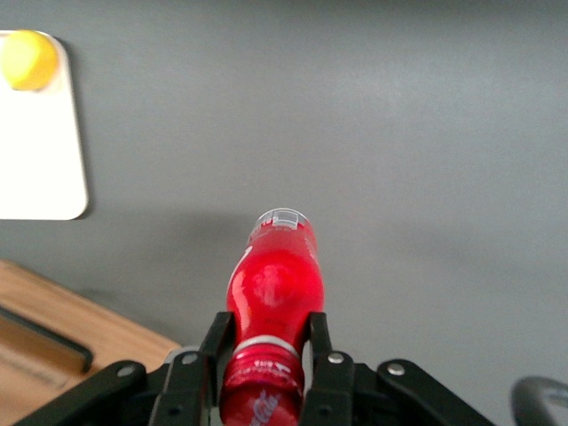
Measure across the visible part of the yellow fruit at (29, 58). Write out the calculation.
Physical size ~ 7.6 cm
Endpoints: (29, 30), (29, 90)
Apparent size = 90 - 30 = 60 px
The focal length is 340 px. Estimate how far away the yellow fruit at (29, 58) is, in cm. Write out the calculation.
Depth = focal length * physical size / apparent size = 340 * 7.6 / 60 = 43.1 cm
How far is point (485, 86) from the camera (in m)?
0.48
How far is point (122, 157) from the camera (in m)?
0.52
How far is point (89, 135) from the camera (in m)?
0.51
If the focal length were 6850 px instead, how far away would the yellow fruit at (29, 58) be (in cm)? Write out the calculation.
Depth = focal length * physical size / apparent size = 6850 * 7.6 / 60 = 867.7 cm
